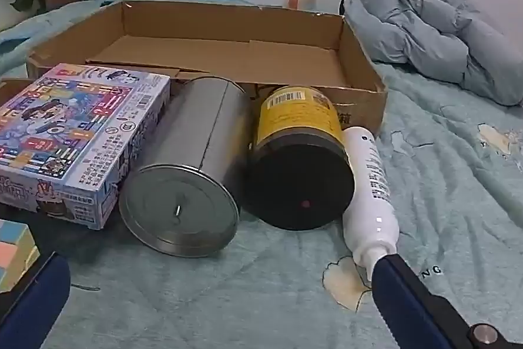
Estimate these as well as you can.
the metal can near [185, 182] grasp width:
7.4 cm.
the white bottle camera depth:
24.3 cm.
